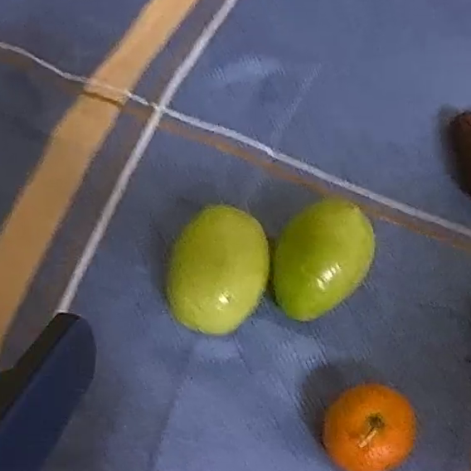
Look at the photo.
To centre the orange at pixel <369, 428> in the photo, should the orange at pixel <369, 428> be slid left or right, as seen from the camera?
left

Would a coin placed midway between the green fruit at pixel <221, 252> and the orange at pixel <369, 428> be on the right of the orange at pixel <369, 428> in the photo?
no

